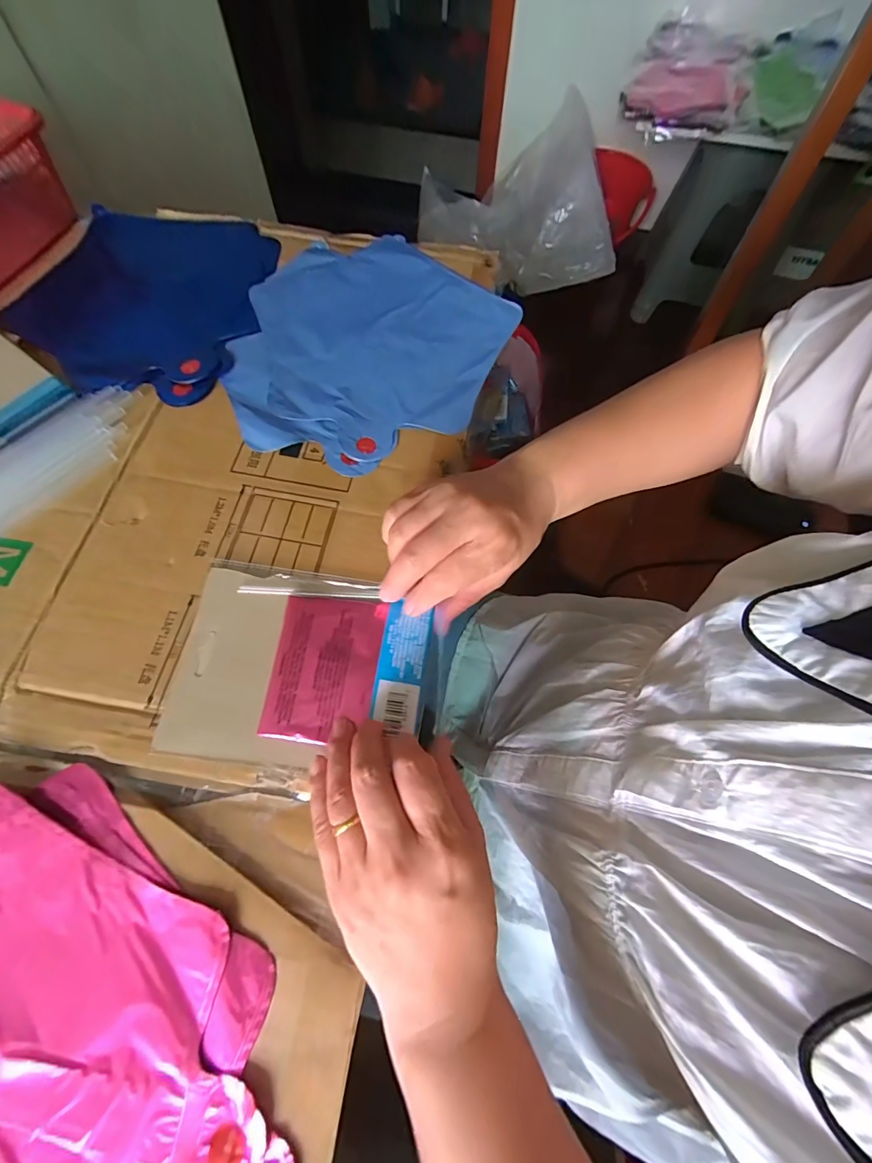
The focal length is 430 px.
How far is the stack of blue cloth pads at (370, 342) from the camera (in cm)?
37.2
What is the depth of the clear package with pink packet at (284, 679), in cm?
26.8
